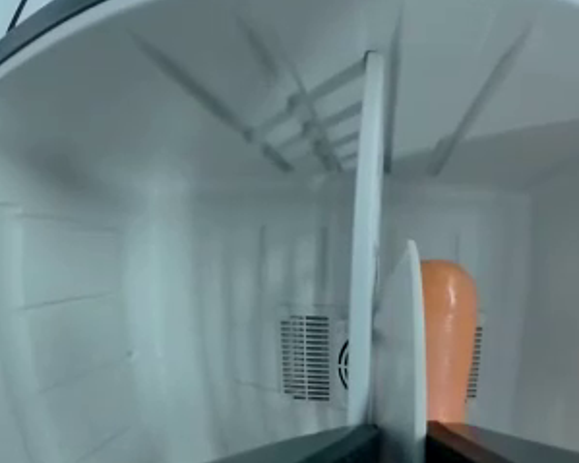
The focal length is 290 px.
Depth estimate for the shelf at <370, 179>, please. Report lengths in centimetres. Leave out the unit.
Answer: 10.6
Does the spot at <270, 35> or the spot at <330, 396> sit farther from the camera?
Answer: spot at <330, 396>
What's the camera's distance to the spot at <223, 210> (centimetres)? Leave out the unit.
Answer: 29.8
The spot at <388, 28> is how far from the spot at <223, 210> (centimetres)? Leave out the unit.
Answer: 23.6
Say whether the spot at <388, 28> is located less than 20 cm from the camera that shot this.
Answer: Yes.
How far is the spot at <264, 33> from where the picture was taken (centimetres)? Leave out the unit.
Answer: 10.0
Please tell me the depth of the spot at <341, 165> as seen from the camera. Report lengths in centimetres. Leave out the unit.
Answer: 23.4
